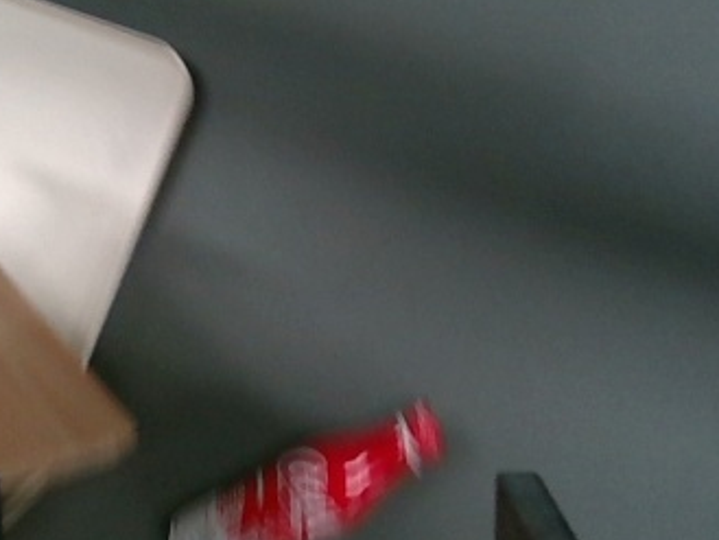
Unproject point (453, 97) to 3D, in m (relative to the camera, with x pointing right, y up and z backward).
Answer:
(0.063, 0.118, -0.571)

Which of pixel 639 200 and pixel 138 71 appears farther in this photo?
pixel 138 71

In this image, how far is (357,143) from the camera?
0.58 m

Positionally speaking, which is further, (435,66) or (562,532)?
(435,66)

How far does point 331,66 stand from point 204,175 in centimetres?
11.9

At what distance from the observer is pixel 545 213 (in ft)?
1.84

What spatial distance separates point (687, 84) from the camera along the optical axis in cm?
55.0

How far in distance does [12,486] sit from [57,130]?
41.4cm

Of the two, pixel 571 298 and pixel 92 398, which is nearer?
pixel 92 398

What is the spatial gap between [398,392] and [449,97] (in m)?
0.20

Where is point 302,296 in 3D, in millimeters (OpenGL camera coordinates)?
(-40, -17, -582)

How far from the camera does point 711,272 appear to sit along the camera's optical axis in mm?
544

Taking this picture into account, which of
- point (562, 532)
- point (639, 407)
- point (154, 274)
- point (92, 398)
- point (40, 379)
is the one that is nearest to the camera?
point (562, 532)

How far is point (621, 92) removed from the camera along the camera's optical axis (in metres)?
0.56

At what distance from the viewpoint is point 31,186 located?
61.5cm

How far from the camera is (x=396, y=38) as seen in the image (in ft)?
1.90

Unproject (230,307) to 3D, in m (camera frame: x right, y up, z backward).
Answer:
(-0.091, -0.025, -0.589)

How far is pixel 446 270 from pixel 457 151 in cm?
8.0

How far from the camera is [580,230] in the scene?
556 millimetres

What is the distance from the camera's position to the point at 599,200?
55.5 centimetres

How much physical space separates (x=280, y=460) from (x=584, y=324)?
0.22m

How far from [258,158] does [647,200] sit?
260 mm

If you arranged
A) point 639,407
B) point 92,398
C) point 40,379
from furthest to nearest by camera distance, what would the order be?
point 639,407, point 92,398, point 40,379
